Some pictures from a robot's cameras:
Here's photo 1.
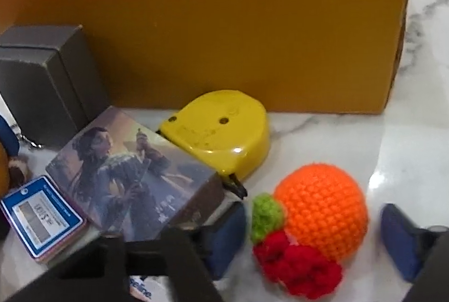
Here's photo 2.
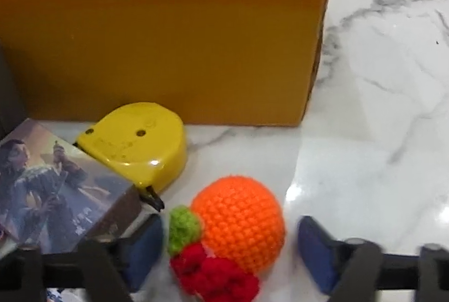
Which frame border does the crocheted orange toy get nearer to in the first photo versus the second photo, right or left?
Right.
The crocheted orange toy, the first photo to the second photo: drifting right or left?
Left.
